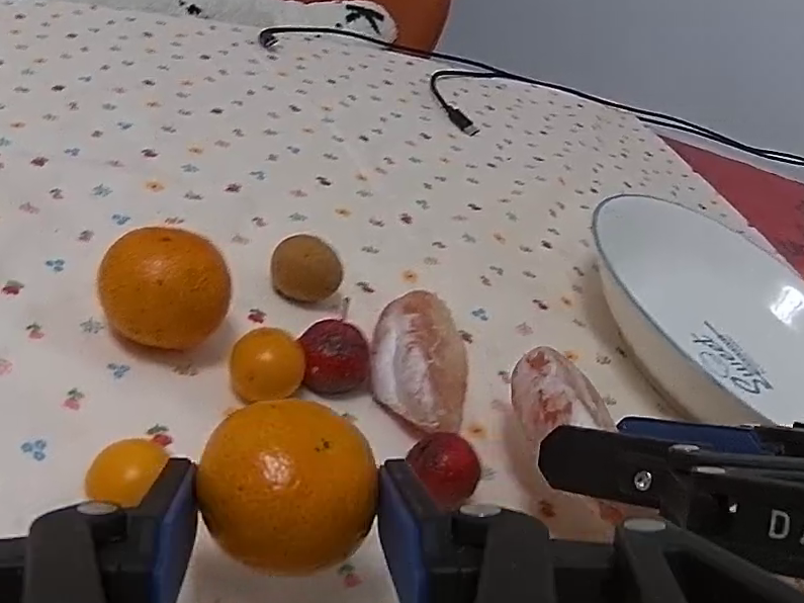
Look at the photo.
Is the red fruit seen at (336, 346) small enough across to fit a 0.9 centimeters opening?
nope

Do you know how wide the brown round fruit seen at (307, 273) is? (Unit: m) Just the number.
0.027

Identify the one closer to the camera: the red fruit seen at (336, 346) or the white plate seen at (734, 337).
red fruit

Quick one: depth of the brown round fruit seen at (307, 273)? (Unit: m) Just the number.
0.282

